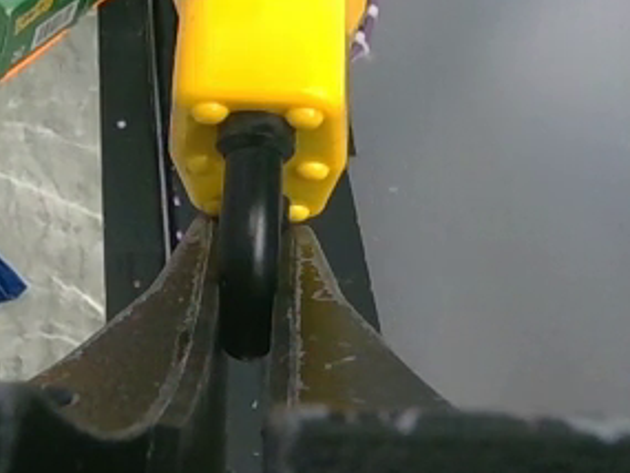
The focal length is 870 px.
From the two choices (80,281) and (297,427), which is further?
(80,281)

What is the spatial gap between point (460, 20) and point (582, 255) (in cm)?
20.0

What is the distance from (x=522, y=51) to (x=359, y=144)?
19.7cm

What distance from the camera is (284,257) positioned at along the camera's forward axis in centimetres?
12.2

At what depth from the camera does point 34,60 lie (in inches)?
19.18

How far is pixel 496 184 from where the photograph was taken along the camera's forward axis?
1.949ft

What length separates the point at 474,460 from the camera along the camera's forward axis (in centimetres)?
3.5

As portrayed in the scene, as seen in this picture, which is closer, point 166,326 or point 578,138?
point 166,326

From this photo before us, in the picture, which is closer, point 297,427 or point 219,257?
point 297,427

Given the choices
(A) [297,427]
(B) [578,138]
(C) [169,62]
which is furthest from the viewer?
(B) [578,138]

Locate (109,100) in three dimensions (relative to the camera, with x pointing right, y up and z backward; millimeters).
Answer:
(-121, 80, -501)

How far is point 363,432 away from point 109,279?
1.417ft

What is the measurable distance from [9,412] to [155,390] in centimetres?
4.5

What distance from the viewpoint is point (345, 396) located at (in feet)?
0.26

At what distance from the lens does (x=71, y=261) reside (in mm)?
446

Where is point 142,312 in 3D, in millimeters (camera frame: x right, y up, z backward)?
(-20, -9, -102)

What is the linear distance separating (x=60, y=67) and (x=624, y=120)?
1.443 ft

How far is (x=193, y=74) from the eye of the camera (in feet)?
0.36

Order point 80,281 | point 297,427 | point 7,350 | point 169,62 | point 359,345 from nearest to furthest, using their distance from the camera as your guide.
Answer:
point 297,427 → point 359,345 → point 7,350 → point 80,281 → point 169,62

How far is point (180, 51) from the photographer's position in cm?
11.1

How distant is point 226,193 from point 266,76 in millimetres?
16

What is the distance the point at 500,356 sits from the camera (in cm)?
53.2

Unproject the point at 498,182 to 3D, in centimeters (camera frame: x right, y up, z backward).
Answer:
(12.6, 3.8, -59.6)
